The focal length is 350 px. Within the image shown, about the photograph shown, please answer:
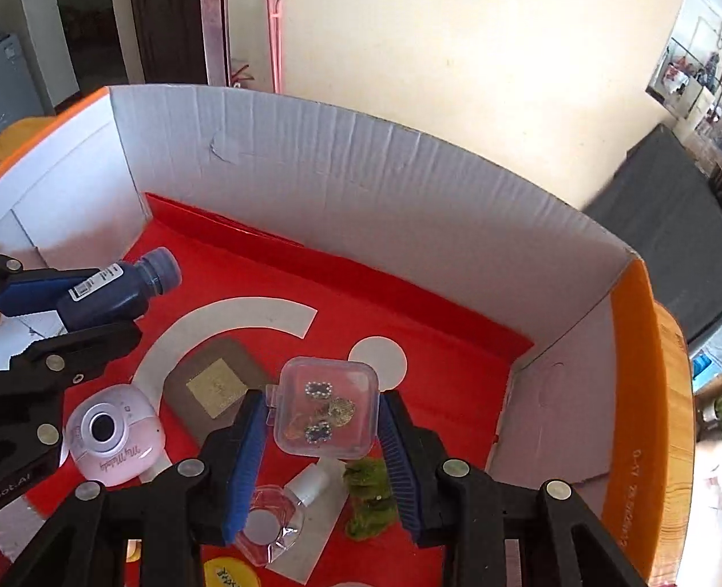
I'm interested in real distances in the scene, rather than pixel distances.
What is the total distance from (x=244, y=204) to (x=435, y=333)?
123 mm

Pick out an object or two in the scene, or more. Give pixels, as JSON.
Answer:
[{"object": "clear case", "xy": [326, 407]}]

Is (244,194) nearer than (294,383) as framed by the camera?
No

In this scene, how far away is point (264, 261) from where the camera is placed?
193mm

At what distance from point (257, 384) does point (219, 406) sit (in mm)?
21

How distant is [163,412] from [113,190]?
0.133 meters

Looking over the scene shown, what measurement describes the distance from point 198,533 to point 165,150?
18.0cm

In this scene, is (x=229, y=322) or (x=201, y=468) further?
(x=229, y=322)

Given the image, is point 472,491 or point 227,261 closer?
point 472,491

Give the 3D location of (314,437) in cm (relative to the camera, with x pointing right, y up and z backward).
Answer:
(-1.4, -4.6, -10.6)

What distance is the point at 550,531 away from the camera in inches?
2.05

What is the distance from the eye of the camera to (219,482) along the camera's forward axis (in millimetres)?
67

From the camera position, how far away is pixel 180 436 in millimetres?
138

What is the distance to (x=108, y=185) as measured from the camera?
0.161m

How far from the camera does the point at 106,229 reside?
0.172 meters

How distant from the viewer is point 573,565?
1.68 inches

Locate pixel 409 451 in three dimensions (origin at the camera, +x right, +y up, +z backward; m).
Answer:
(0.013, -0.039, -0.082)

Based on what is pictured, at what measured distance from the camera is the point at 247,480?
0.249ft
